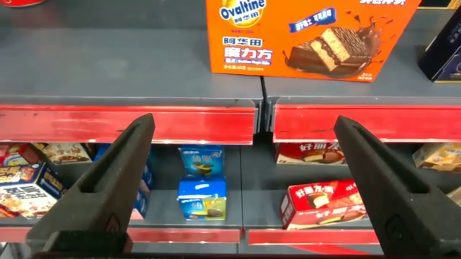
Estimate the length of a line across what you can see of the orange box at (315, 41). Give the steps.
True size ~ 18.0 cm
Opposite edges: (209, 41), (397, 41)
Size in pixels = 397 - 209 = 188 px
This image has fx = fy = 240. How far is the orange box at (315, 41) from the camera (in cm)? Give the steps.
Depth = focal length * true size / size in pixels = 240 * 18.0 / 188 = 23.0 cm
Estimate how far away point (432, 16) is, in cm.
35.5
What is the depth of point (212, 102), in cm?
24.4
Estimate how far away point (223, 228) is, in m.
0.55
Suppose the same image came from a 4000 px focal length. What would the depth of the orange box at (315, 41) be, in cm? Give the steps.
Depth = focal length * true size / size in pixels = 4000 * 18.0 / 188 = 383.0 cm
